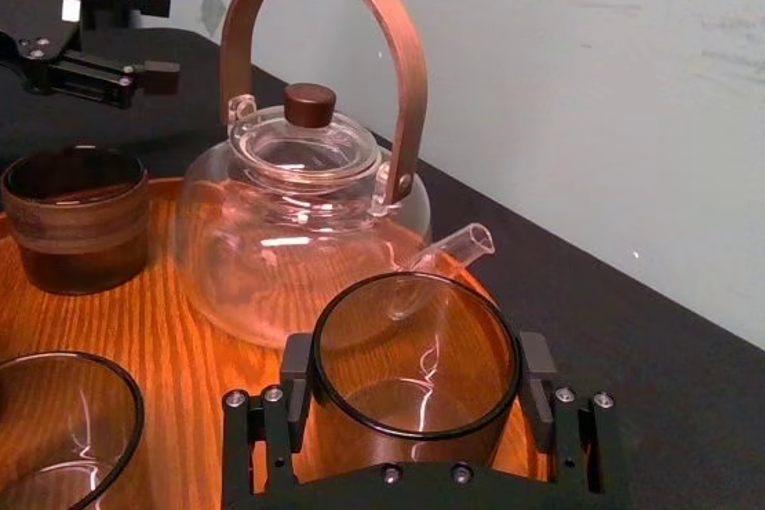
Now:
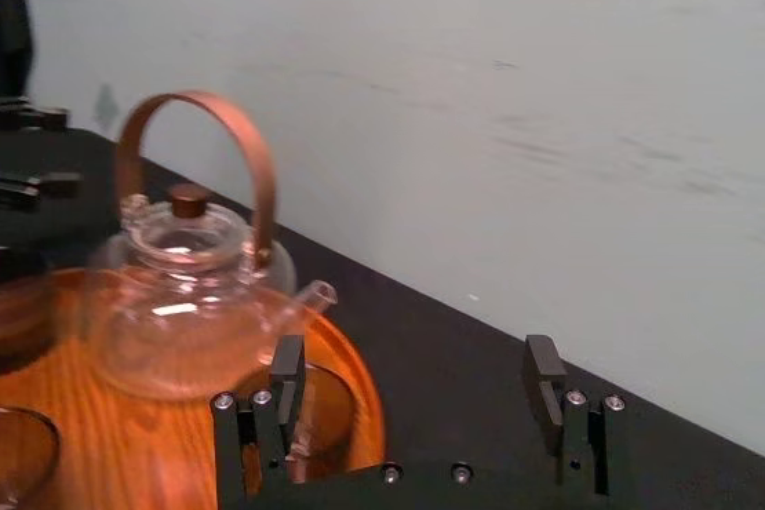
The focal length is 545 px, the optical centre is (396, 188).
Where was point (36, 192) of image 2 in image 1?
[128, 82]
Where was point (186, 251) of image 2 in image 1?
[301, 169]
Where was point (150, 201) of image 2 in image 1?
[260, 104]
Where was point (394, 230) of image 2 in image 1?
[538, 163]
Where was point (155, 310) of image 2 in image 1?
[260, 238]
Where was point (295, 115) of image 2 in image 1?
[424, 15]
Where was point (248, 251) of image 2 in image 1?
[383, 175]
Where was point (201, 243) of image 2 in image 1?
[321, 160]
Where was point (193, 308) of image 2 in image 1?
[306, 240]
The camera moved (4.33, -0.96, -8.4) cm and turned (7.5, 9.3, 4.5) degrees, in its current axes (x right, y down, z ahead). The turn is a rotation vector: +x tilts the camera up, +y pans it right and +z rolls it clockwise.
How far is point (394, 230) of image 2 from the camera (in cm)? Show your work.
Match in image 1: (538, 163)
Lens distortion: small
Without the rotation = (538, 163) rotated by (-7.5, -9.3, -4.5) degrees = (447, 227)
Disparity in x = 447 - 394 = 53 px
Pixels from centre = 447 - 396 = 51 px
Depth = (focal length * move right - pixels from centre * move ahead) / disparity = (545 * 4.33 - 51 * (-8.4)) / 53 = (2359.85 - (-428.4)) / 53 = 2788.25 / 53 = 52.6 cm
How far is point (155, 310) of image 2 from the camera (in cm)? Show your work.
Match in image 1: (260, 238)
Lens distortion: small
Without the rotation = (260, 238) rotated by (-7.5, -9.3, -4.5) degrees = (164, 331)
Disparity in y = 331 - 310 = 21 px
Pixels from centre = 331 - 188 = 143 px
Depth = (focal length * move down - pixels from centre * move ahead) / disparity = (545 * (-0.96) - 143 * (-8.4)) / 21 = (-523.2 - (-1201.2)) / 21 = 678 / 21 = 32.3 cm
